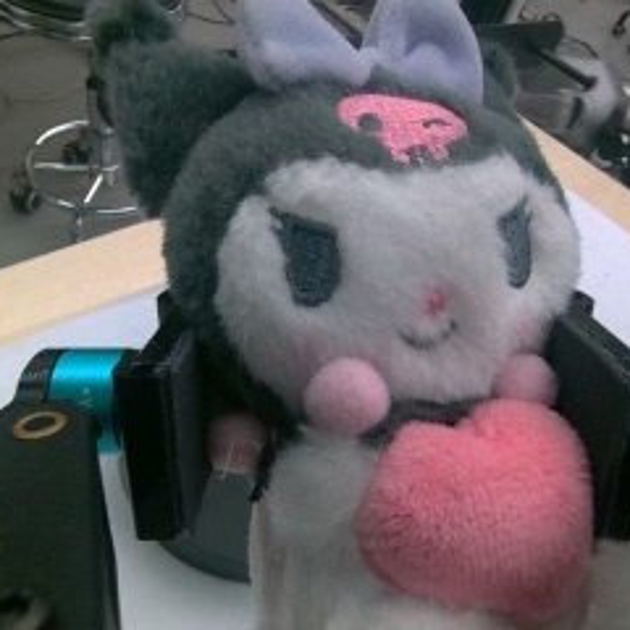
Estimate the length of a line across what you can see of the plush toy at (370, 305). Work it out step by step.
True span ≈ 5.9 cm
Edges: (206, 354), (579, 245)
Span in pixels = sqrt((579 - 206)^2 + (354 - 245)^2) = 389 px
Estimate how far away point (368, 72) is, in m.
0.089
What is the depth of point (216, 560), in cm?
25.3
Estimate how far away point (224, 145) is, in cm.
8.2
